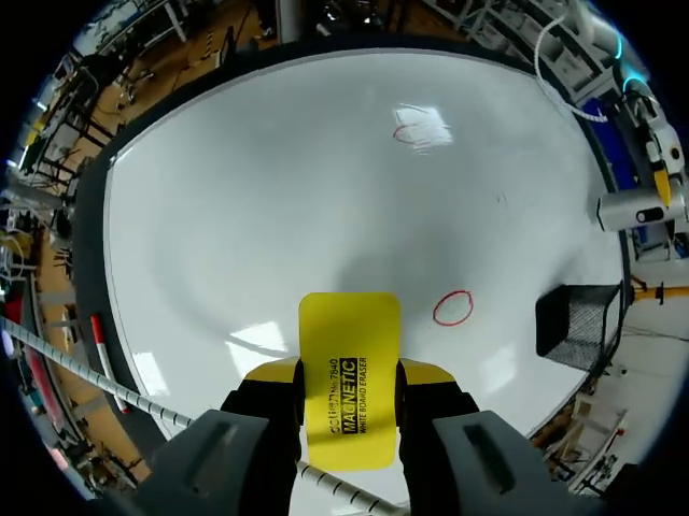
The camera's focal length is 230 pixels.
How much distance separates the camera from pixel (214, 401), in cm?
15.8

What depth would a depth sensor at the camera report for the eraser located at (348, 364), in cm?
9.3

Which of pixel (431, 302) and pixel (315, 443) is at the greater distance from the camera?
pixel (431, 302)

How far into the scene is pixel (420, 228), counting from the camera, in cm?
18.2

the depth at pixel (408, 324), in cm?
17.7

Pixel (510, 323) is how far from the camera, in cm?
18.4

